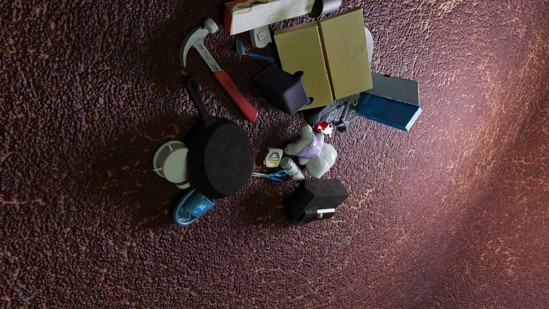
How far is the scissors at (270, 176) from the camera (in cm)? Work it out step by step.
Edge pixels: (250, 175), (287, 172)
Actual size parallel to the image plane ≈ 11.9 cm
Apparent size = √((287 - 250)² + (175 - 172)²) = 37 px
Focal length ≈ 390 px
Depth = focal length × actual size / apparent size = 390 × 11.9 / 37 = 125.4 cm
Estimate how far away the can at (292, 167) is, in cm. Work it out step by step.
Edge pixels: (282, 158), (301, 180)
Actual size parallel to the image plane ≈ 9.8 cm
Apparent size = √((301 - 282)² + (180 - 158)²) = 29 px
Depth = focal length × actual size / apparent size = 390 × 9.8 / 29 = 131.8 cm
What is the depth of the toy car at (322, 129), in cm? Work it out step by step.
Edge pixels: (313, 126), (332, 134)
Actual size parallel to the image plane ≈ 7.0 cm
Apparent size = √((332 - 313)² + (134 - 126)²) = 21 px
Depth = focal length × actual size / apparent size = 390 × 7.0 / 21 = 130.0 cm
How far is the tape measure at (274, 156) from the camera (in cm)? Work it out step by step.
Edge pixels: (263, 156), (282, 156)
Actual size parallel to the image plane ≈ 6.0 cm
Apparent size = 282 - 263 = 19 px
Depth = focal length × actual size / apparent size = 390 × 6.0 / 19 = 123.2 cm
